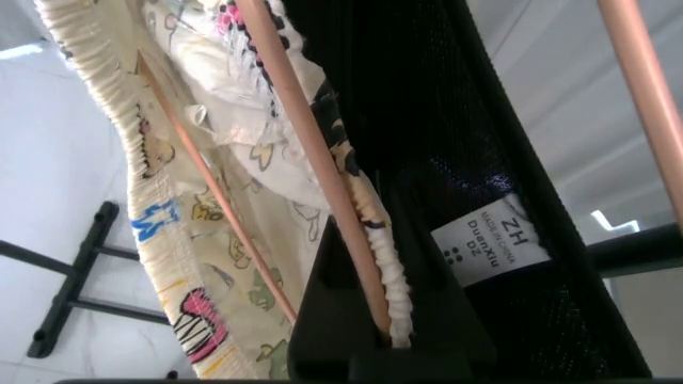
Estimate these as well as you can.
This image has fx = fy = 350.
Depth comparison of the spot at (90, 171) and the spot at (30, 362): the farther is the spot at (90, 171).
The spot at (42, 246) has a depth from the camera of ninety-three centimetres.
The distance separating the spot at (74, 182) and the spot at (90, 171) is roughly five centimetres.
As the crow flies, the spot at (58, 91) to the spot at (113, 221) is forty-nine centimetres.
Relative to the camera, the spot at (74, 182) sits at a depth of one hundred one centimetres.
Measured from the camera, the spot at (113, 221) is ninety-nine centimetres away.
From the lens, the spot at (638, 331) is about one hundred fourteen centimetres away.
